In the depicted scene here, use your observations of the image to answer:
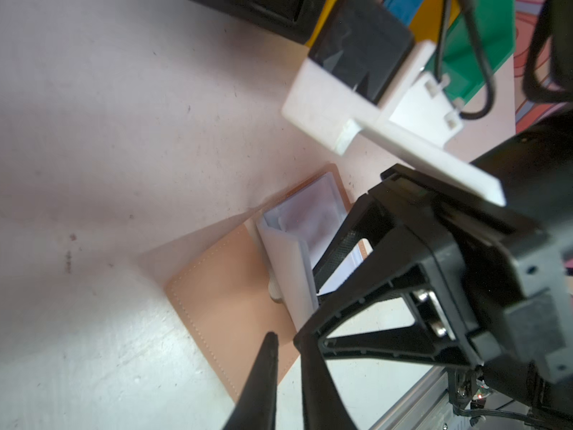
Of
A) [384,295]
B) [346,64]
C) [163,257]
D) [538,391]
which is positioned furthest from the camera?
[538,391]

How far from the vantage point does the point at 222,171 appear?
6.13 inches

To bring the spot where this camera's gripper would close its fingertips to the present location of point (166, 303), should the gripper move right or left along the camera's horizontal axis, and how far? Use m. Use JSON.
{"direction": "left", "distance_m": 0.071}

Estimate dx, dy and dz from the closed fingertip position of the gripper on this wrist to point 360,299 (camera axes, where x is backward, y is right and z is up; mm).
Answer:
(-17, 33, 12)

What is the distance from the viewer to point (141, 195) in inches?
5.18

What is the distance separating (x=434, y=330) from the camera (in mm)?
113

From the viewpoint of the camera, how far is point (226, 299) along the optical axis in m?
0.161

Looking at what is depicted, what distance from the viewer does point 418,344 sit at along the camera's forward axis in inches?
4.71

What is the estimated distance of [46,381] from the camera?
114 mm

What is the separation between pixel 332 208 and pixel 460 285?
12.0cm

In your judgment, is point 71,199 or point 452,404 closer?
point 71,199

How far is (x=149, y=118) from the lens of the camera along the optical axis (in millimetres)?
132

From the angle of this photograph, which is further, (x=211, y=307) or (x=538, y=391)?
(x=538, y=391)

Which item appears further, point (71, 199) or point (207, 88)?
point (207, 88)

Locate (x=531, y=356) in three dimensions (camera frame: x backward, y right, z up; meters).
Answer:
(-0.088, 0.090, -0.048)

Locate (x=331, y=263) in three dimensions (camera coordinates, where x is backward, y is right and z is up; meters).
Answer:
(-0.152, 0.028, -0.028)

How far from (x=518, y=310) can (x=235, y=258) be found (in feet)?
0.459

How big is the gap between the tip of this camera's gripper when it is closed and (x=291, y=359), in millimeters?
110

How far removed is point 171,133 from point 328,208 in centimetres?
12.8

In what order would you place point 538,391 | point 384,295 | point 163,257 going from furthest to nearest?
1. point 538,391
2. point 163,257
3. point 384,295

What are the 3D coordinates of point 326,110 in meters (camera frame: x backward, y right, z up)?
(-0.088, 0.015, 0.036)

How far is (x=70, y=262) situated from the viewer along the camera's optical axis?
11.7cm

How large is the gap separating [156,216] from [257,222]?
0.207 feet

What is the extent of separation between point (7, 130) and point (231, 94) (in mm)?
107

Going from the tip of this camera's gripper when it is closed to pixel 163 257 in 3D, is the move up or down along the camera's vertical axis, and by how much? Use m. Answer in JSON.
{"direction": "up", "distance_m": 0.026}

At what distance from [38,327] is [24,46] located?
11.8 cm

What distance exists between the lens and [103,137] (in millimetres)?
122
